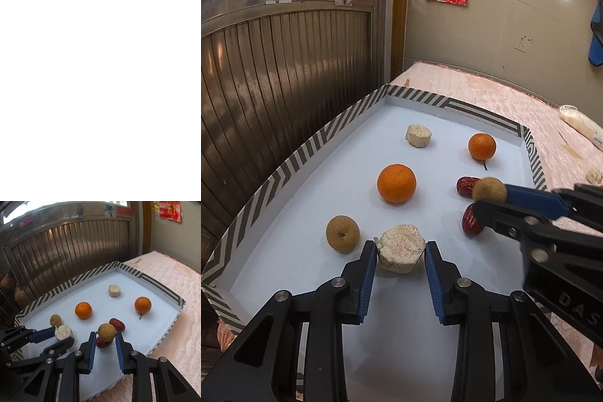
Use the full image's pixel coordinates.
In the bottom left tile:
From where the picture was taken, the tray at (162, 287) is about 182 mm away.
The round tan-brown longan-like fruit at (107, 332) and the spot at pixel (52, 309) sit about 162 mm from each other.
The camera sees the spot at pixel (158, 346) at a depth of 125 mm.
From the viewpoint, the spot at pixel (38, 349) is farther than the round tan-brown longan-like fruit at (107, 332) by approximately 34 mm.
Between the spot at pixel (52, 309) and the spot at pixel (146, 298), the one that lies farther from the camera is the spot at pixel (52, 309).
